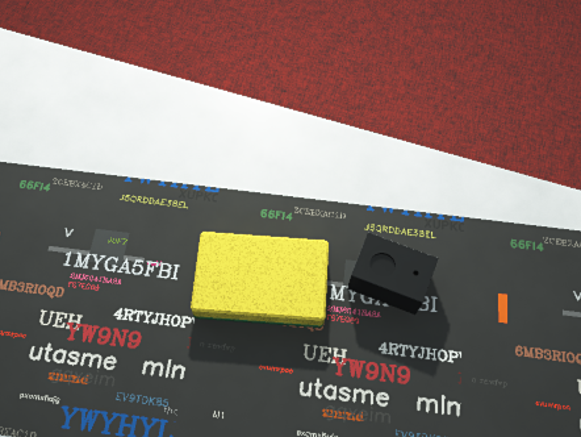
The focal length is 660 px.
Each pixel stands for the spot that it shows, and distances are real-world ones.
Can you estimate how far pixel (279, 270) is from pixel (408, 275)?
4.3 inches

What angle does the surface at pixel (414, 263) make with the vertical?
89 deg

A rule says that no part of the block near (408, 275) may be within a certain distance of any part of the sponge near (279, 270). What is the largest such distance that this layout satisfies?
0.8 inches

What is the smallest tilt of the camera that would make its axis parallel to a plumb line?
26 deg

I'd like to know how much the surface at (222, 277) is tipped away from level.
0 deg

